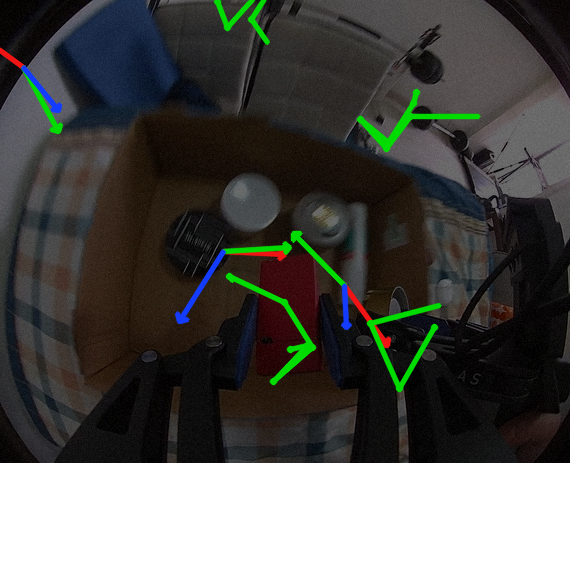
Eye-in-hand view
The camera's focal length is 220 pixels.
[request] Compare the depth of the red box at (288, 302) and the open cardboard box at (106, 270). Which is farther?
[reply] the open cardboard box
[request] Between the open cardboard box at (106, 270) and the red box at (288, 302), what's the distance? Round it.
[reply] 16 centimeters
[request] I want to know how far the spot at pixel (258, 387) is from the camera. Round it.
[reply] 17 centimeters
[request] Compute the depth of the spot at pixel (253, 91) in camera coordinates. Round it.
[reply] 55 centimeters
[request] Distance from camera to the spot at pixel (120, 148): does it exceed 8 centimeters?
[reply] yes
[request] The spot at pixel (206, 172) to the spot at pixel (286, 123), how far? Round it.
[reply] 55 centimeters
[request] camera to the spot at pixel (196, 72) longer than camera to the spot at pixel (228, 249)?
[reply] yes
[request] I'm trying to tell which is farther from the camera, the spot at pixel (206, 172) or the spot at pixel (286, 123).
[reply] the spot at pixel (286, 123)
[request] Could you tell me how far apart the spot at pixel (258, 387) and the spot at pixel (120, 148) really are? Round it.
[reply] 25 centimeters
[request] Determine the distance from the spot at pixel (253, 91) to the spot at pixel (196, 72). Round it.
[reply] 24 centimeters
